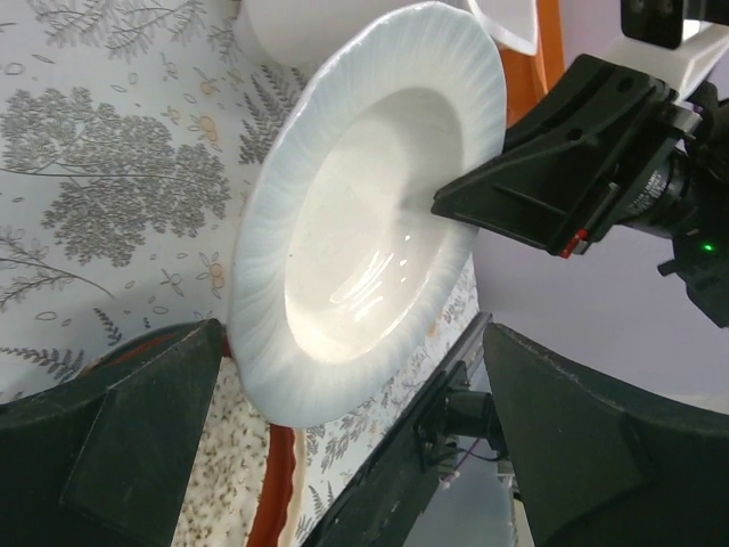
Operator: Could you estimate how far pixel 97,57 is from the camera? I need it in mm. Reply in plain English.
Robot: Pixel 97,57 is at a depth of 229 mm.
Operator: depth from camera for pixel 412,442
I need it in mm. Reply in plain English.
Robot: The camera sees pixel 412,442 at a depth of 539 mm.
Operator: For this image, is pixel 371,171 less than 160 mm away from the camera?
Robot: No.
Operator: Please verify whether the lens is less than 1200 mm from pixel 451,424.
Robot: Yes.
Operator: how about pixel 30,51, is it farther than 300 mm from the camera
Robot: No.
